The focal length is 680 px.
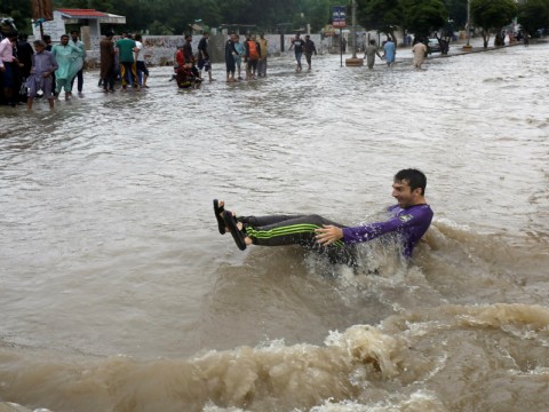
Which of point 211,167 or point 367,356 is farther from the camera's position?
point 211,167

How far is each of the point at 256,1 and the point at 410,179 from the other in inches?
2210

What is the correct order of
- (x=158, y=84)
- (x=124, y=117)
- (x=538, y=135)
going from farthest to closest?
(x=158, y=84), (x=124, y=117), (x=538, y=135)

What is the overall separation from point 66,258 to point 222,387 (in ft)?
8.35

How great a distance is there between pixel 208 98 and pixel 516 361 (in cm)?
1431

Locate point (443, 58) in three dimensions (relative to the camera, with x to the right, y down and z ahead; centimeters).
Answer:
(971, -846, 3877)

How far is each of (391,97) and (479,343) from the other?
45.8 ft

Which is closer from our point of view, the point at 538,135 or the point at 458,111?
the point at 538,135

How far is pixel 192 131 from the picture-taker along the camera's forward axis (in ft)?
40.1

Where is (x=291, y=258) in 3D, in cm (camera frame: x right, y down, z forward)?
(14, 43, 560)

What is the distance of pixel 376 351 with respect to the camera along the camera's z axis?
394 centimetres

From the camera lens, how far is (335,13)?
101ft

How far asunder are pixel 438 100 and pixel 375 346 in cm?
1375

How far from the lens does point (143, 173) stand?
8816 millimetres

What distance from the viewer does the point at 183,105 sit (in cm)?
1590

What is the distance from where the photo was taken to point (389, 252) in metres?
5.36

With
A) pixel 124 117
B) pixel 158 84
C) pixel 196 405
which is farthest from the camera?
pixel 158 84

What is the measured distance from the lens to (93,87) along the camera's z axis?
20.7 m

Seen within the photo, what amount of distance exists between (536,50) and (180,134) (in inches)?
1491

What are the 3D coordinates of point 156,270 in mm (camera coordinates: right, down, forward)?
(-942, 515, 5468)

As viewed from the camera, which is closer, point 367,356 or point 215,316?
point 367,356

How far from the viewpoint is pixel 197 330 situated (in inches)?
175

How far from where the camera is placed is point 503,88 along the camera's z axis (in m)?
19.2
